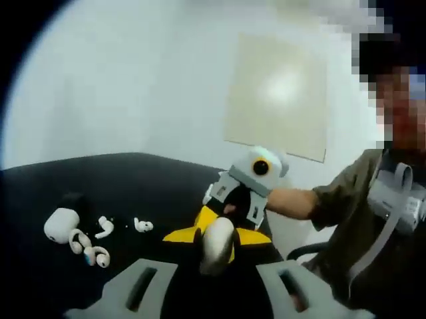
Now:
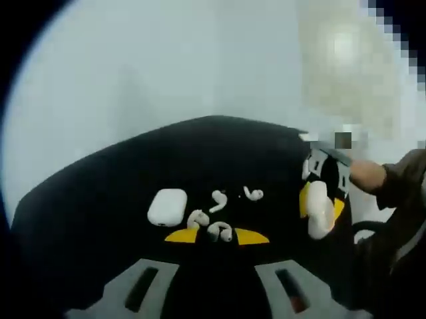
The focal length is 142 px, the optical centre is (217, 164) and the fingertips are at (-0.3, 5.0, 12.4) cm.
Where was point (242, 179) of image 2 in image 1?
[139, 212]
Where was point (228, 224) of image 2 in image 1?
[107, 250]
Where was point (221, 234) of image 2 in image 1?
[97, 259]
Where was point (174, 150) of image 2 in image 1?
[86, 178]
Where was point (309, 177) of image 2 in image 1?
[209, 201]
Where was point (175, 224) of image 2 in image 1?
[63, 241]
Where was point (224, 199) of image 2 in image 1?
[110, 227]
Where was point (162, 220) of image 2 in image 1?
[53, 235]
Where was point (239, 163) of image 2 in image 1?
[142, 197]
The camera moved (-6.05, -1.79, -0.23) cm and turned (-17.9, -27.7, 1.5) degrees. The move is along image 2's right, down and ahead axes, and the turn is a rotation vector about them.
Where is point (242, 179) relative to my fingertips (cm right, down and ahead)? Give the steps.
Same point in image 1: (139, 212)
Lens distortion: too large to triangulate
Depth ≈ 23.6 cm
Right of the camera ≈ 4.3 cm
Down from the camera ≈ 2.6 cm
Offset = (right, down, depth) − fingertips = (4.3, 2.6, 23.6) − (-0.3, 5.0, 12.4) = (4.6, -2.4, 11.2) cm
Is that point where the fingertips would close? no
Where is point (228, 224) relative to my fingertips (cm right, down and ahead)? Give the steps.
Same point in image 1: (107, 250)
Lens distortion: too large to triangulate
Depth ≈ 15.4 cm
Right of the camera ≈ 1.3 cm
Down from the camera ≈ 7.0 cm
Offset = (right, down, depth) − fingertips = (1.3, 7.0, 15.4) − (-0.3, 5.0, 12.4) = (1.6, 2.0, 3.0) cm
Is that point where the fingertips would close? no
